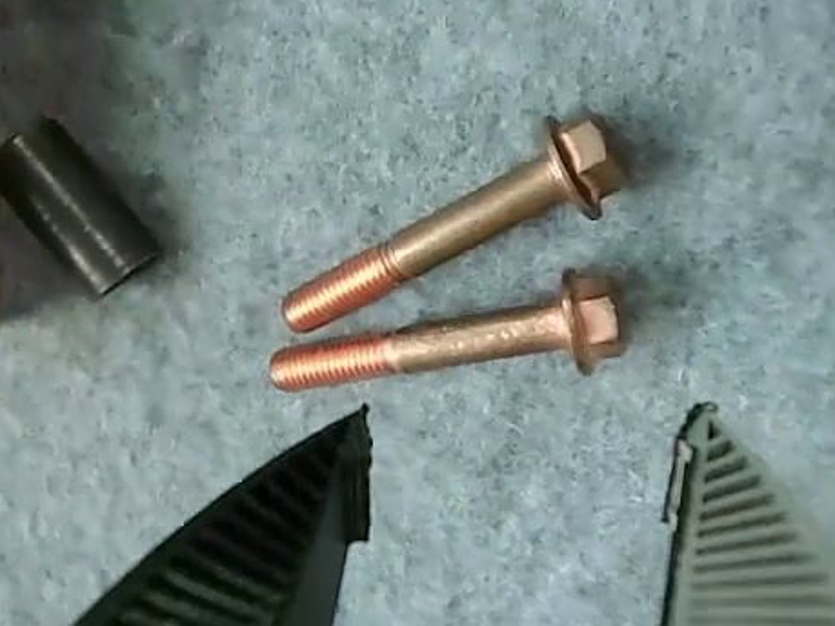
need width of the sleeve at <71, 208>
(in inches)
It measures about 0.7 inches.
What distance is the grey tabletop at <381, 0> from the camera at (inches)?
6.0 inches.
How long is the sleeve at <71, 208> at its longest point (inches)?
Somewhere around 1.4 inches.
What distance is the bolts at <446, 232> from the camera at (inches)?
About 6.1 inches from the camera.
